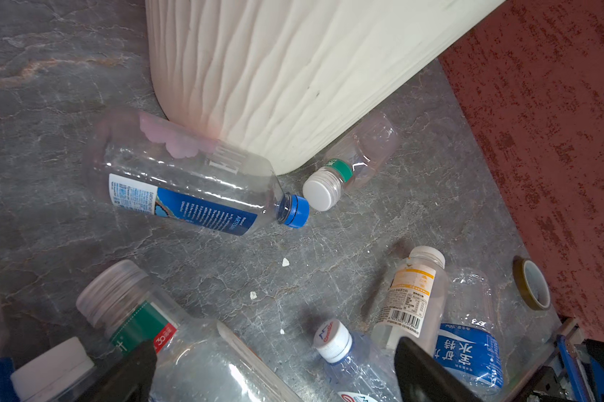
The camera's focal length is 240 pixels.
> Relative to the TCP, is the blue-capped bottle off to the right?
no
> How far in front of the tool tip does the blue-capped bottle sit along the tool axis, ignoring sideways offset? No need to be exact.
104 mm
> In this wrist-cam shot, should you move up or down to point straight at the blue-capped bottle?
up
